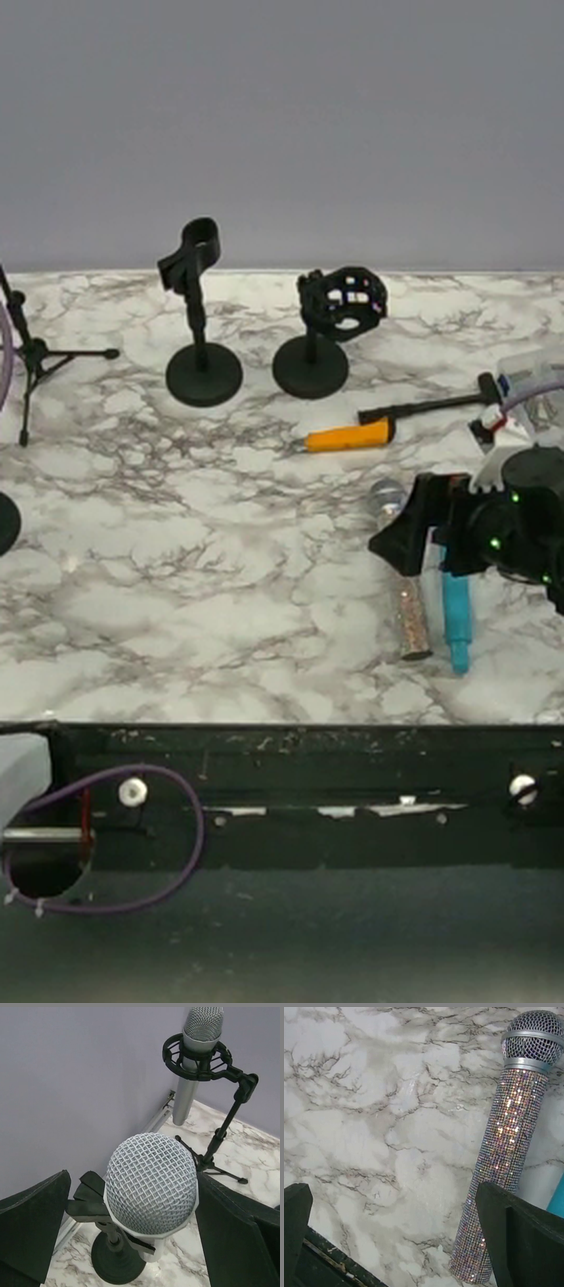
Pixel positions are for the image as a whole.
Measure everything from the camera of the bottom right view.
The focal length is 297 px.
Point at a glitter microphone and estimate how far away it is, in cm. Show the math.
Location: (510, 1149)
Opposite edges: (456, 1276), (544, 1011)
Size in the image = √((544 − 456)² + (1276 − 1011)²) = 279 px
Physical size ≈ 22.9 cm
Distance from the camera = focal length × physical size / size in the image = 297 × 22.9 / 279 = 24.4 cm
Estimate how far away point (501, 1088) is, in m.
0.245
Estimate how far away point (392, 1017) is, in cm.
34.8
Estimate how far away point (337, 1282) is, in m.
0.372
